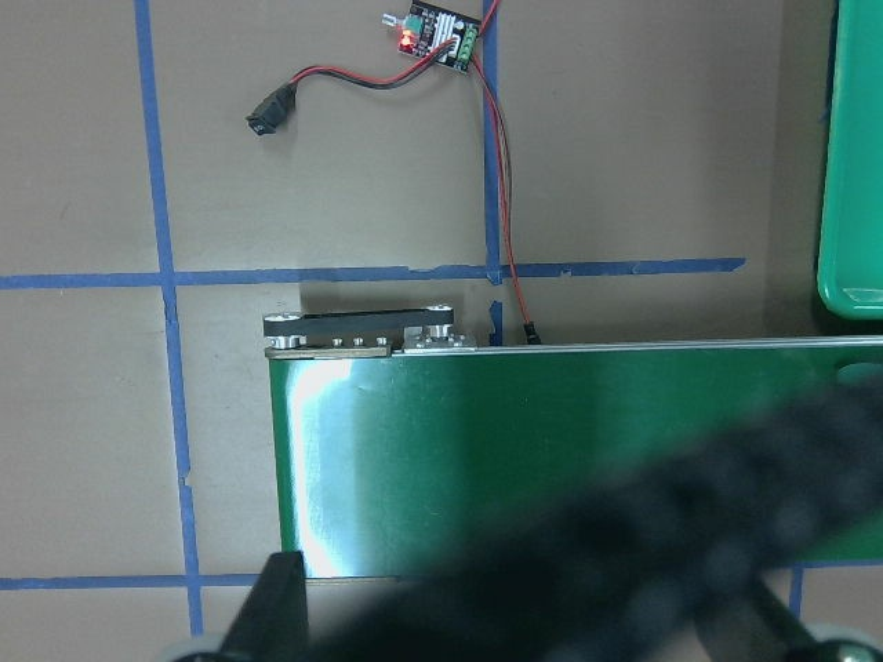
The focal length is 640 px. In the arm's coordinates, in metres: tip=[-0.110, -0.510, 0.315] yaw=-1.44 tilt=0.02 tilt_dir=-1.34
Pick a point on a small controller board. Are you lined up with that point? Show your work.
Small controller board: pixel (428, 26)
Spot straight below the gripper: (459, 379)
Error right in the image ~ -0.015 m
Error up in the image ~ 0.236 m
Image right, in the arm's axes = (cos(yaw), sin(yaw)) = (cos(-1.44), sin(-1.44)) = (0.130, -0.991)
Image up, in the arm's axes = (-sin(yaw), cos(yaw)) = (0.991, 0.130)
Move = error right * image right + error up * image up = -0.015 * (0.130, -0.991) + 0.236 * (0.991, 0.130) = (0.232, 0.046) m
Goal = tip + move = (-0.110, -0.510) + (0.232, 0.046) = (0.122, -0.464) m
Length of the move = sqrt(0.232**2 + 0.046**2) = 0.237 m
Lined up (within 0.02 m)? 0.237 >= 0.02, so no
